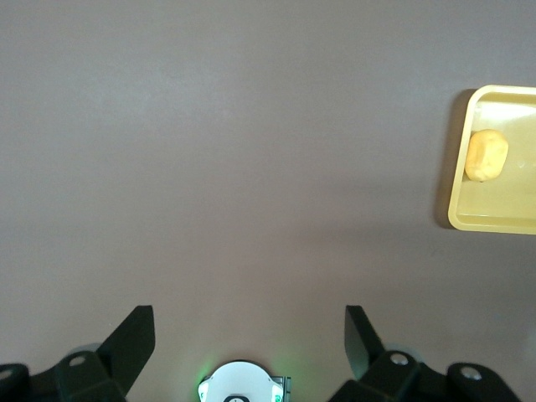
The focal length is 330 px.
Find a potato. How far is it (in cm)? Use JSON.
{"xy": [487, 155], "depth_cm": 56.8}
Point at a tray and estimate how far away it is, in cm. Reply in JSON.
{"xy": [491, 222], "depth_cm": 62.3}
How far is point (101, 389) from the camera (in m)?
0.08
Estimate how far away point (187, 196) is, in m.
0.64
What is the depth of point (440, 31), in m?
0.56
